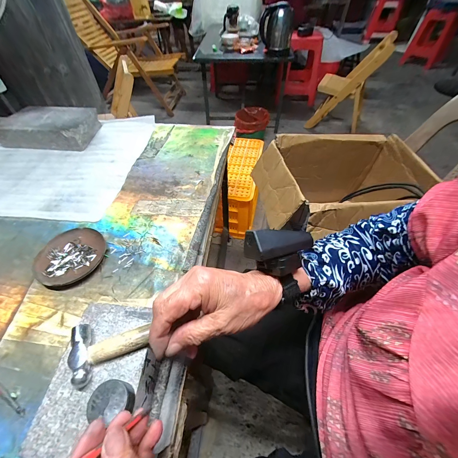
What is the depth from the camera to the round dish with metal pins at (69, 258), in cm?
40.7
